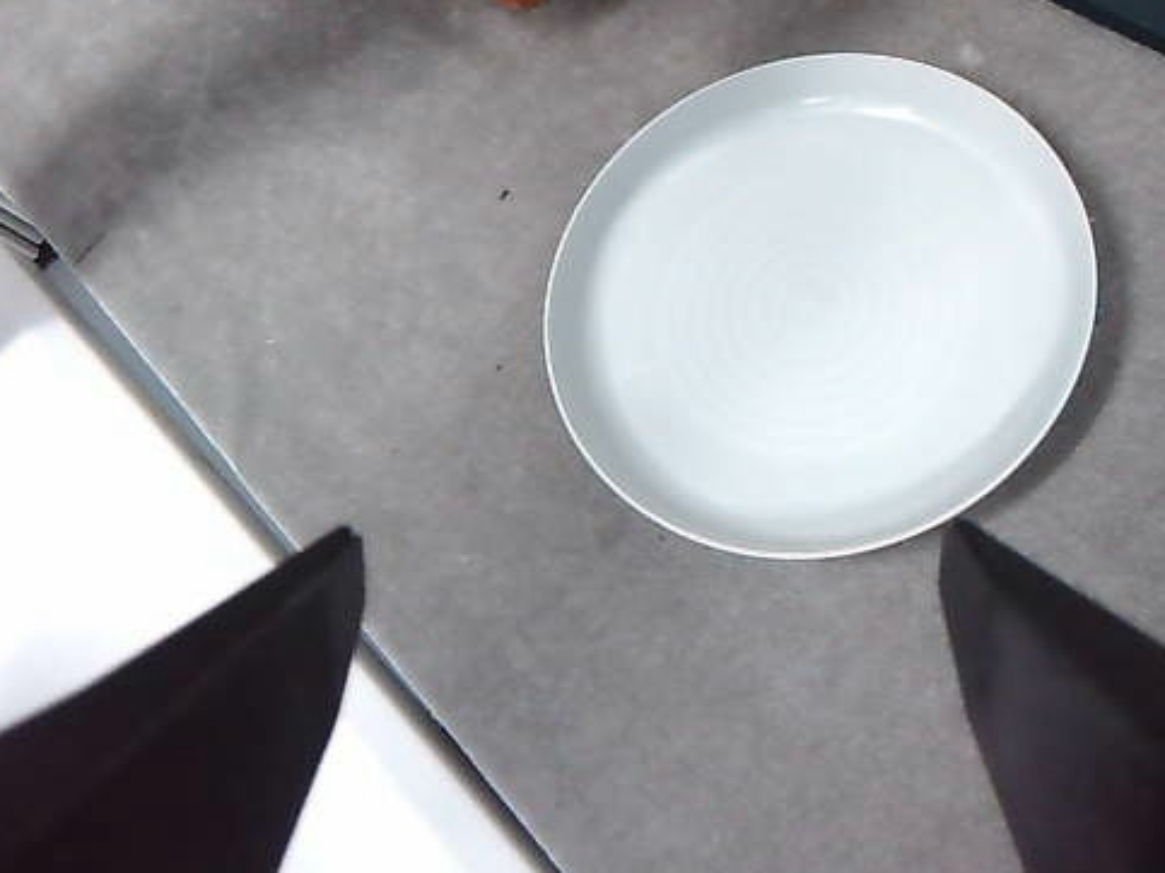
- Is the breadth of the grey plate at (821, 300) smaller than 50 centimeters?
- yes
